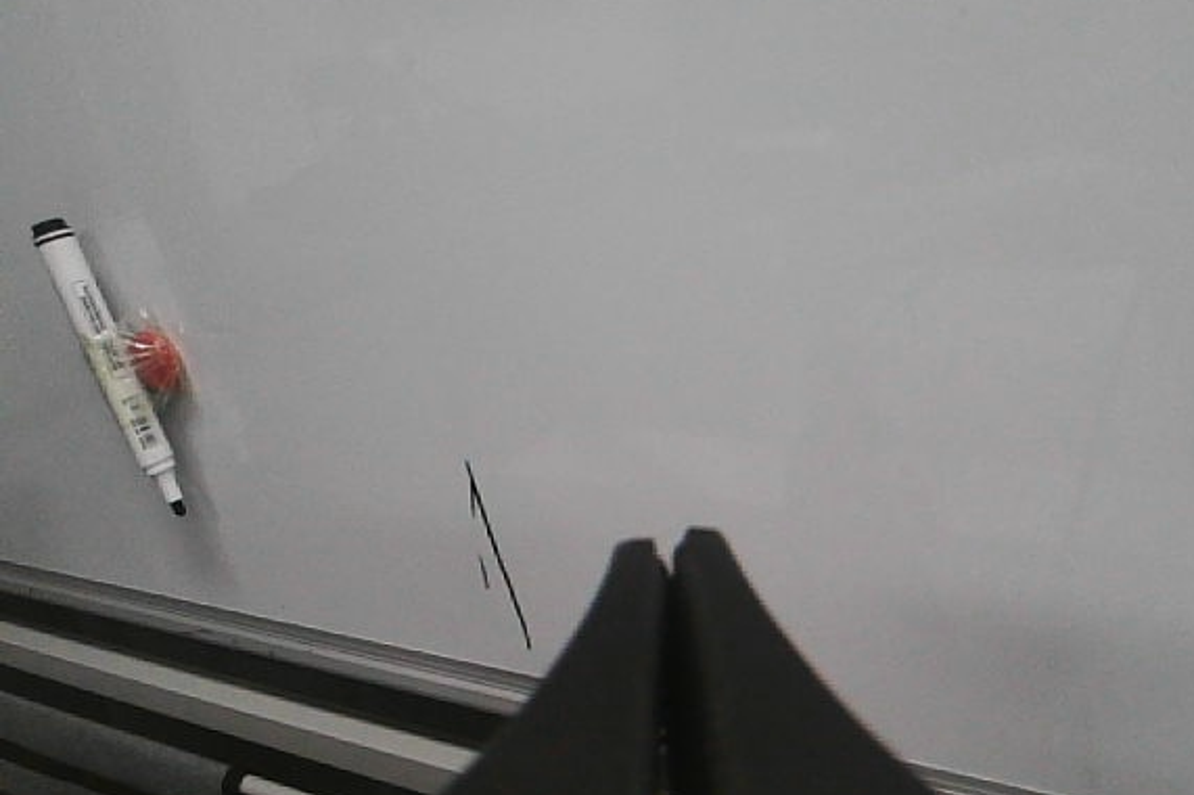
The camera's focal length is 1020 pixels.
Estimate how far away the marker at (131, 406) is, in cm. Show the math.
Actual size ≈ 13.6 cm
Edge pixels: (45, 219), (181, 513)
Size in pixels = √((181 − 45)² + (513 − 219)²) = 324 px
Depth = focal length × actual size / size in pixels = 1020 × 13.6 / 324 = 42.8 cm
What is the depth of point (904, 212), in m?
0.289
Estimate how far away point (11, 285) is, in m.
0.497
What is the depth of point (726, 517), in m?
0.350
